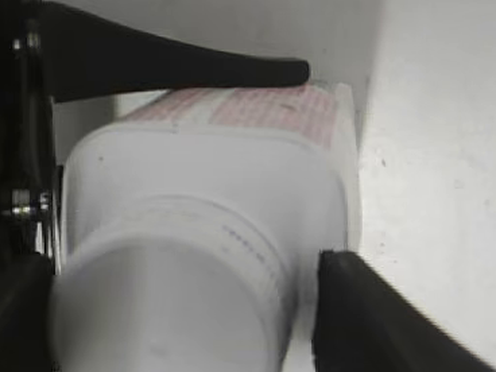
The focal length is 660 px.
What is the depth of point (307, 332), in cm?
11.6
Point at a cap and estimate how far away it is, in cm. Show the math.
Pixel: (171, 330)
Edge pixels: (53, 292), (284, 350)
Apparent size = √((284 − 53)² + (350 − 292)²) = 238 px
True size ≈ 3.5 cm
Depth = focal length × true size / apparent size = 660 × 3.5 / 238 = 9.7 cm
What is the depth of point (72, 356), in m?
0.099
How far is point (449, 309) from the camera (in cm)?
21.7
